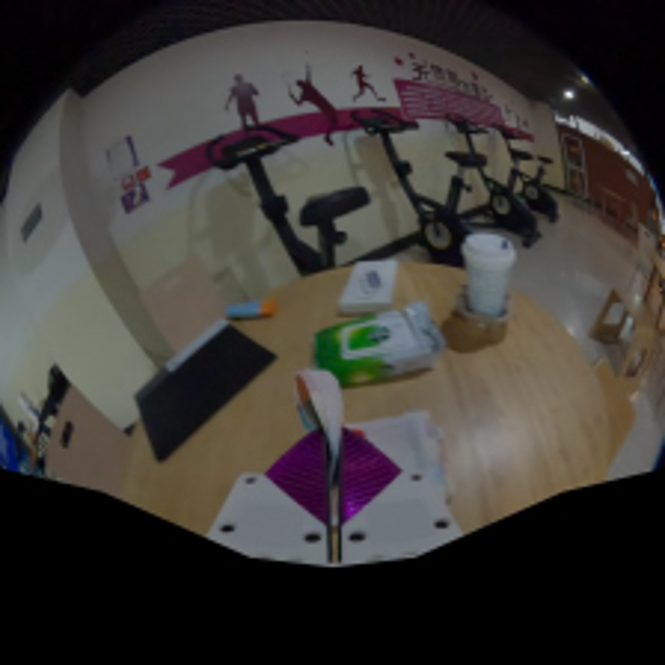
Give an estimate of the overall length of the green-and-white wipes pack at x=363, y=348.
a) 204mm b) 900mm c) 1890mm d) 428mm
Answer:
a
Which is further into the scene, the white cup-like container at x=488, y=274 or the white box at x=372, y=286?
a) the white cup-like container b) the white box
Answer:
b
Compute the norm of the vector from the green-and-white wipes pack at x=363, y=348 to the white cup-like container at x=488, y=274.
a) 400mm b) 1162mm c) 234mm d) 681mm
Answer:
c
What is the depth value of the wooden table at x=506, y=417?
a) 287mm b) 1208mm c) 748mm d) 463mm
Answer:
a
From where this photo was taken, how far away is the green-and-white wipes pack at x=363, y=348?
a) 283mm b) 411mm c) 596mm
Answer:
b
